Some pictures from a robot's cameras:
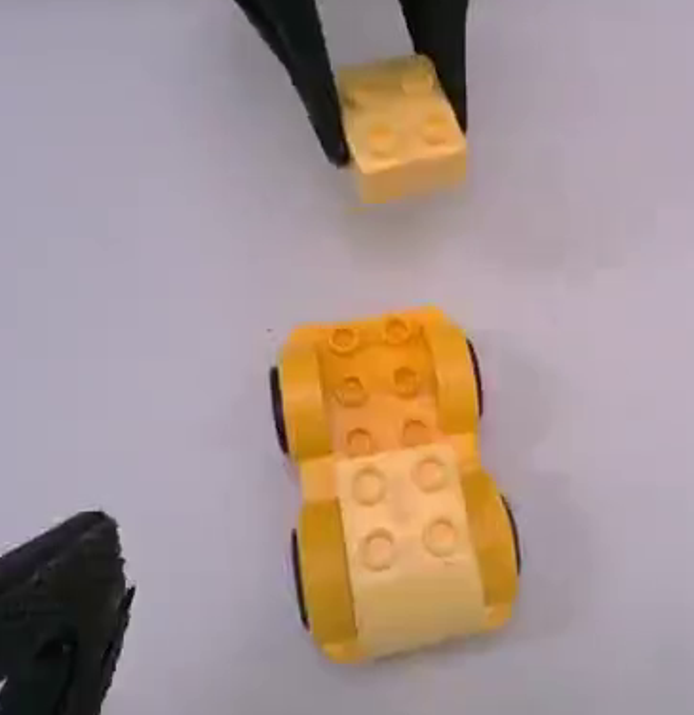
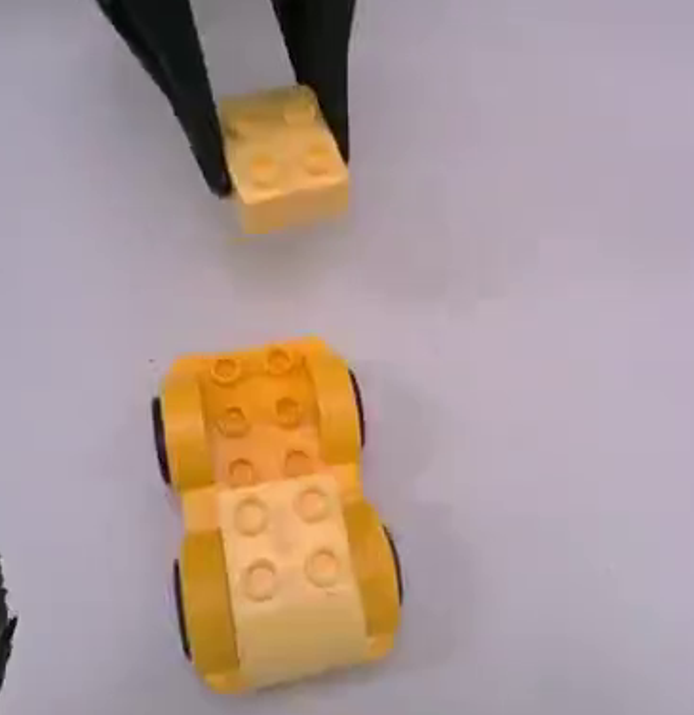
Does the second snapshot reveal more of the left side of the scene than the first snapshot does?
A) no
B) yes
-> A)
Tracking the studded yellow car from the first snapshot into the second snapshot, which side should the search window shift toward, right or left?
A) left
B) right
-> A)
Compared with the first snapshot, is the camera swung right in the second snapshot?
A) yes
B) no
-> A)
